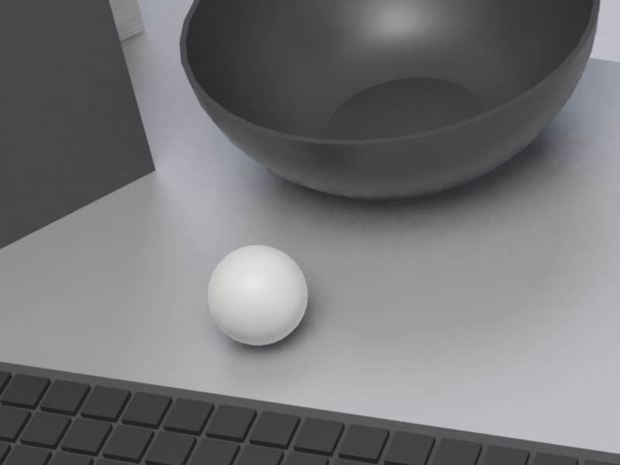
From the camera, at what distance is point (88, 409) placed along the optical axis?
2.576 ft

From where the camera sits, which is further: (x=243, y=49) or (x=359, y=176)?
(x=243, y=49)

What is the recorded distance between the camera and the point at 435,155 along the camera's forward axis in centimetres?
80.9

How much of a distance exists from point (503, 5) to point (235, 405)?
27.4 cm

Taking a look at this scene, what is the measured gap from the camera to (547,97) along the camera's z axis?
2.693 feet

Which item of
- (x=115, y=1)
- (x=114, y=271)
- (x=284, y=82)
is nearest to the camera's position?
(x=114, y=271)

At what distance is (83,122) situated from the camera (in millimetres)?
891

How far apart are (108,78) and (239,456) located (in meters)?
0.218

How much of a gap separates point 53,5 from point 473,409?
0.262 metres

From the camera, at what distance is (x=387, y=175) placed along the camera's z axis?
820 millimetres

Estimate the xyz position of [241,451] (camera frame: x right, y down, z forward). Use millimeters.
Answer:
(-27, 87, 757)

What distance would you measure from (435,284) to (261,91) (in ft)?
0.500

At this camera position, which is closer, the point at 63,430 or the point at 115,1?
the point at 63,430

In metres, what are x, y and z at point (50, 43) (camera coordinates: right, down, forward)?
(-0.117, -0.086, 0.860)

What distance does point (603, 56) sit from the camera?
250.9cm

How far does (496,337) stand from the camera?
2.634 feet

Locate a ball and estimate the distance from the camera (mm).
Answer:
(257, 294), 794 mm

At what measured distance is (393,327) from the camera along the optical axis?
0.818m
